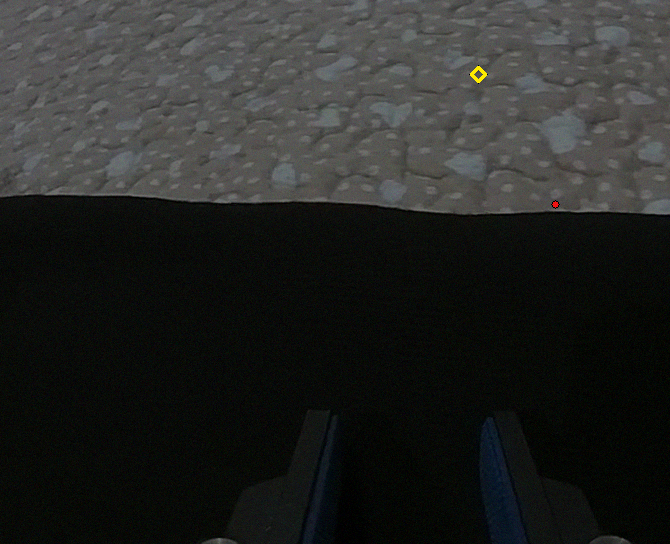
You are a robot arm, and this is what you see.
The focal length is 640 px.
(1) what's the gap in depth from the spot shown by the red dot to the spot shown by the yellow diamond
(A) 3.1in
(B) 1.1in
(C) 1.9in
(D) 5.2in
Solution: C
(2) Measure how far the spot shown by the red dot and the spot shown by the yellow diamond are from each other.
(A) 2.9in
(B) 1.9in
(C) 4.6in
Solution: A
